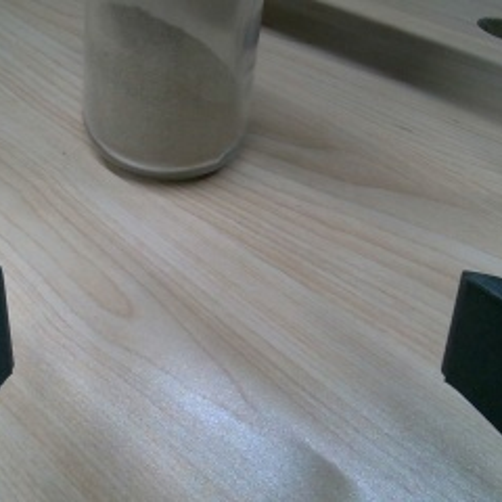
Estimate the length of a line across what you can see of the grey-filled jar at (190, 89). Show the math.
Physical span ≈ 6.1 cm
Opposite edges: (84, 89), (249, 89)
Span in the image = 249 - 84 = 165 px
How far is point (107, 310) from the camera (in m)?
0.135
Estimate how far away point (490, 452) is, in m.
0.117
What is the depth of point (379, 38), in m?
0.285
